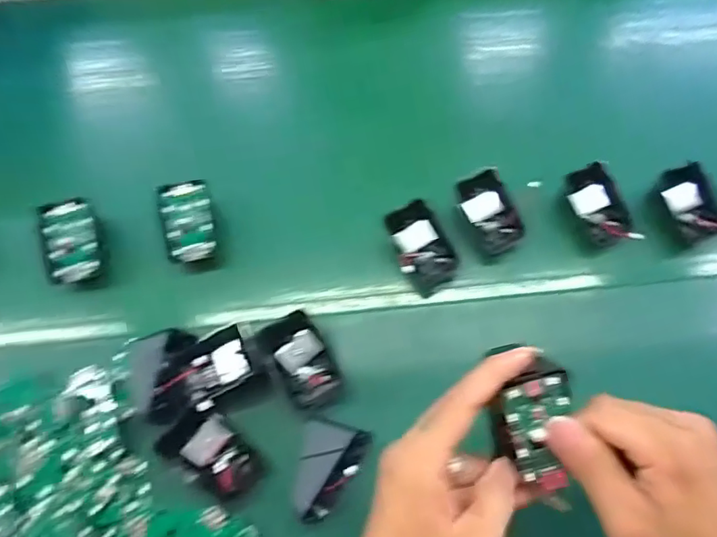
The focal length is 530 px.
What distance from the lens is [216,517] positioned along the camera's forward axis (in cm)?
39.0

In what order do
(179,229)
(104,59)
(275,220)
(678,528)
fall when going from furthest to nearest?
1. (275,220)
2. (104,59)
3. (179,229)
4. (678,528)

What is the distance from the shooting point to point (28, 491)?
40.2 centimetres

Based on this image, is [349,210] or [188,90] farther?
[349,210]

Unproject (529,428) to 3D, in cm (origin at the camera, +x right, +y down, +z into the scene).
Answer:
(9.1, 8.4, 27.3)

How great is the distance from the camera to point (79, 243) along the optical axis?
0.48 metres

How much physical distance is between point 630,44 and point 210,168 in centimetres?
88.3

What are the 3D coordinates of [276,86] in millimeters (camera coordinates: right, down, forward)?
(-154, -354, 1028)

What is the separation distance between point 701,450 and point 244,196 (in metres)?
0.95

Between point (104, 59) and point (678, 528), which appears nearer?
point (678, 528)

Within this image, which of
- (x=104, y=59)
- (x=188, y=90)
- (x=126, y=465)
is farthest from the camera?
(x=188, y=90)

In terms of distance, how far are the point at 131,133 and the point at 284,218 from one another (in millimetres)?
312

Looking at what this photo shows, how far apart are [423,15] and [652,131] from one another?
573 millimetres

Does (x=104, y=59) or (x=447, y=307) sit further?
(x=104, y=59)

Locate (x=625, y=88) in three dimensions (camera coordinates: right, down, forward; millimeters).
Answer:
(583, -396, 1073)

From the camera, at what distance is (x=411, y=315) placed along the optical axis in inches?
17.70

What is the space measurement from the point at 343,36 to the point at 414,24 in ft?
0.45

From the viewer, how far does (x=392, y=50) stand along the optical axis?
1.02 metres

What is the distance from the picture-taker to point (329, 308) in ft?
1.48

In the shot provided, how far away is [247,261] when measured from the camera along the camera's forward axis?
108.5 cm

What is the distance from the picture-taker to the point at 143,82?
921 mm

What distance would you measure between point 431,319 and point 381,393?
2.92 inches

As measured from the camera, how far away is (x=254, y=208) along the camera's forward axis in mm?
1080
